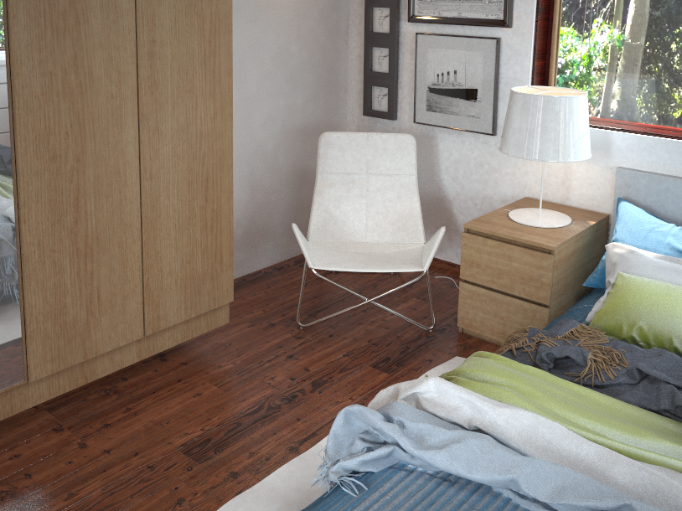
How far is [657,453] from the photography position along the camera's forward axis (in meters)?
1.95

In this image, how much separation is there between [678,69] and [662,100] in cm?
16

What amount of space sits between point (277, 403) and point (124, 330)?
24.6 inches

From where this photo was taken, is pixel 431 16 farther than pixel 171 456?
Yes

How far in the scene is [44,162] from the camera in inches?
91.7

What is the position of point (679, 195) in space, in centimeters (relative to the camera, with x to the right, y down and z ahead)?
(148, -26, 318)

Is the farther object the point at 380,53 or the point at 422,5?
the point at 380,53

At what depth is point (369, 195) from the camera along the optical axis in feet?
12.3

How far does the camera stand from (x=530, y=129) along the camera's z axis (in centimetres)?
306

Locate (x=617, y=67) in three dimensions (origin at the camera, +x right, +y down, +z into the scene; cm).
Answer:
(132, -88, 336)

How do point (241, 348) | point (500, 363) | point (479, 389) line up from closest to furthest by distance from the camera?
point (479, 389) → point (500, 363) → point (241, 348)

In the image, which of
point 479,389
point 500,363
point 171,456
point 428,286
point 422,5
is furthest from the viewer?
point 422,5

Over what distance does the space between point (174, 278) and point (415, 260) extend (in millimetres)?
1097

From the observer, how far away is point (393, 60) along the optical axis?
396 centimetres

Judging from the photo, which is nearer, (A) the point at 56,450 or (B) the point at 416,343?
(A) the point at 56,450

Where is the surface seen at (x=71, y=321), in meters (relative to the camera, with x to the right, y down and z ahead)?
(-0.91, 0.22, 2.58)

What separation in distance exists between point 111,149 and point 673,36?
246 centimetres

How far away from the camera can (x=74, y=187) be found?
244cm

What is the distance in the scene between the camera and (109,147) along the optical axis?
2.49 m

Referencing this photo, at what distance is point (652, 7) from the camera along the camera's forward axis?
3180 mm

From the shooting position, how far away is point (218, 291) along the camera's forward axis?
3.07m

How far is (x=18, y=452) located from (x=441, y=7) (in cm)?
274

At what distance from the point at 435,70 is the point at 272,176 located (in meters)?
1.05
